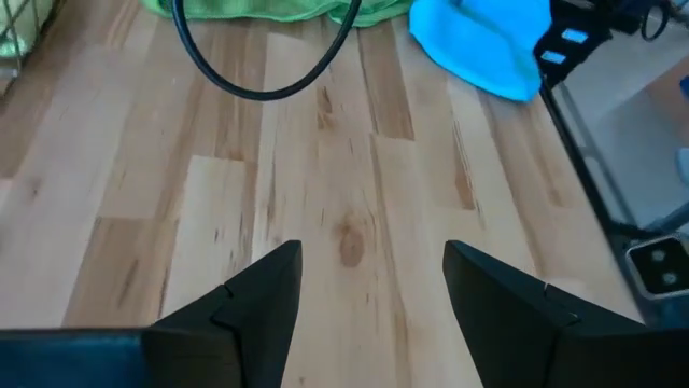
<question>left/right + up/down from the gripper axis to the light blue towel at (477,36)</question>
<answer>It needs 5.3 in to the right and 3.6 in up.</answer>
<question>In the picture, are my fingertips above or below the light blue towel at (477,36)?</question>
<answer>The fingertips appear below the light blue towel at (477,36) in the picture.</answer>
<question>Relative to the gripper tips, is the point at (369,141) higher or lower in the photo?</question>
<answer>The point at (369,141) is higher in the photo.</answer>
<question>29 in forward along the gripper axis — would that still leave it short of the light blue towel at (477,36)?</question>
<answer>No</answer>
